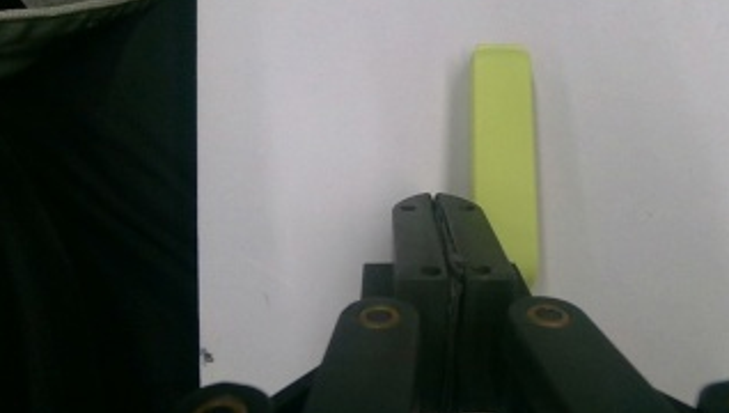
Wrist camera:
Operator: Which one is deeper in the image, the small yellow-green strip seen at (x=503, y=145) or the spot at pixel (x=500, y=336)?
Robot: small yellow-green strip seen at (x=503, y=145)
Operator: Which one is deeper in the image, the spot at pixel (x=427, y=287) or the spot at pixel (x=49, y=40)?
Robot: spot at pixel (x=49, y=40)
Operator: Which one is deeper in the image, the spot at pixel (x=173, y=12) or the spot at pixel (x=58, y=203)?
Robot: spot at pixel (x=173, y=12)
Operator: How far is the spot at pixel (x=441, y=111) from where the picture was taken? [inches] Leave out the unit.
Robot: 4.7
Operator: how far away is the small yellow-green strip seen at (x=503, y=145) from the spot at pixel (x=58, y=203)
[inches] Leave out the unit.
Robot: 7.6
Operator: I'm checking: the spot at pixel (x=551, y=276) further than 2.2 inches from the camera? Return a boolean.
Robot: true
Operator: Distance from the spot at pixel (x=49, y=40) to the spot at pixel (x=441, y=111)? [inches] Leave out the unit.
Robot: 8.1
